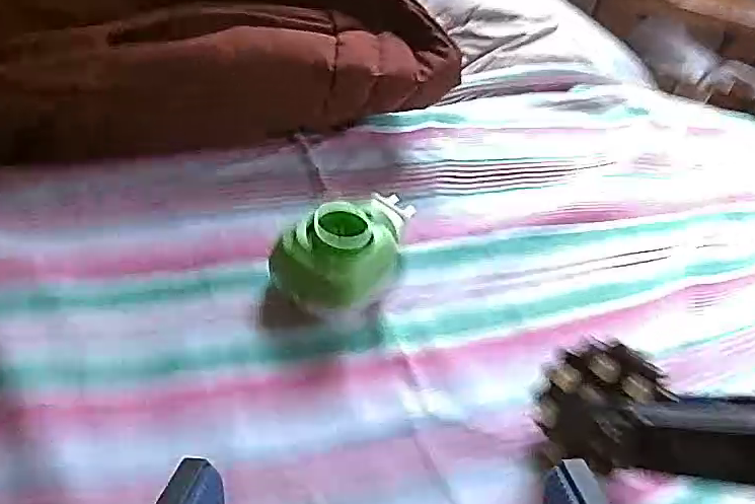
Tell me the width of the green cup-like toy at (335, 259) in the real world. Use inches. Just the number.

2.5

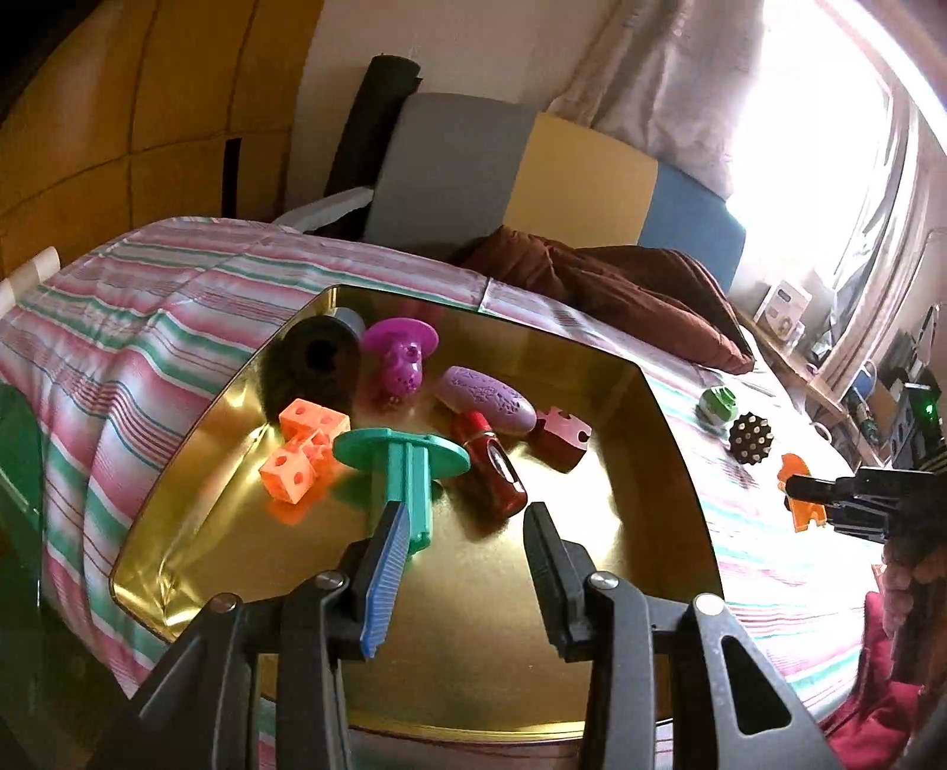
Tell me the width of the red bottle at (491, 466) in the real world. Use inches. Just the number.

0.9

